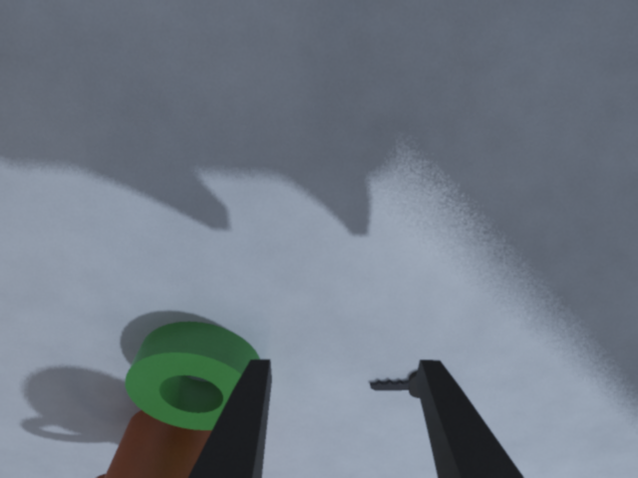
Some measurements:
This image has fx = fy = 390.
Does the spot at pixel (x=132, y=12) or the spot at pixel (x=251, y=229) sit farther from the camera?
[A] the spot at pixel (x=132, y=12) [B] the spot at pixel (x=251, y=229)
[B]
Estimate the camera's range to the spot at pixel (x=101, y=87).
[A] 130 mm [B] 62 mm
[A]
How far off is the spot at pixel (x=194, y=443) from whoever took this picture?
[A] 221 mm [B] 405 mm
[A]
